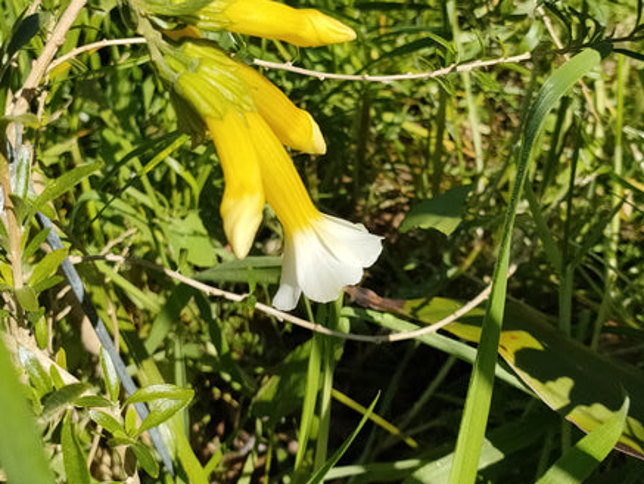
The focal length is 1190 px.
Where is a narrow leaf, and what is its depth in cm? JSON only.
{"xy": [75, 464], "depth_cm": 20.6}
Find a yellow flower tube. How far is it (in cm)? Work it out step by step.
Location: (308, 230)
Edge pixels: (249, 114), (341, 294)
Apparent size = √((341 - 249)² + (294 - 114)²) = 202 px
Physical size ≈ 3.6 cm
Depth = focal length × physical size / apparent size = 1190 × 3.6 / 202 = 21.2 cm
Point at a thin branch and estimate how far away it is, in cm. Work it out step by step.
Location: (392, 78)
Edge pixels: (257, 64), (531, 58)
Apparent size = √((531 - 257)² + (64 - 58)²) = 274 px
Physical size ≈ 6.2 cm
Depth = focal length × physical size / apparent size = 1190 × 6.2 / 274 = 26.9 cm
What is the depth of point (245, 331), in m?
0.348
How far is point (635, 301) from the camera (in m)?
0.346
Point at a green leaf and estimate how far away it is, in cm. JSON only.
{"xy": [568, 472], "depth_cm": 22.9}
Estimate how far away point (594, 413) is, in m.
0.273
